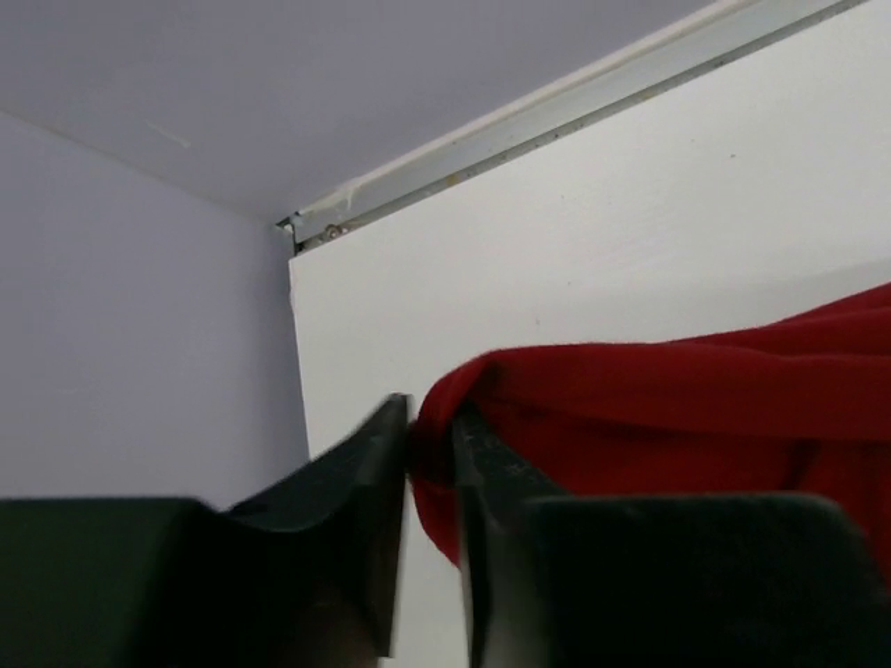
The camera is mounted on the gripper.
Q1. In 3D, how far are the fingertips from the red cloth at <777, 407>? Answer in a sentence.
A1. That's about 0.126 m.

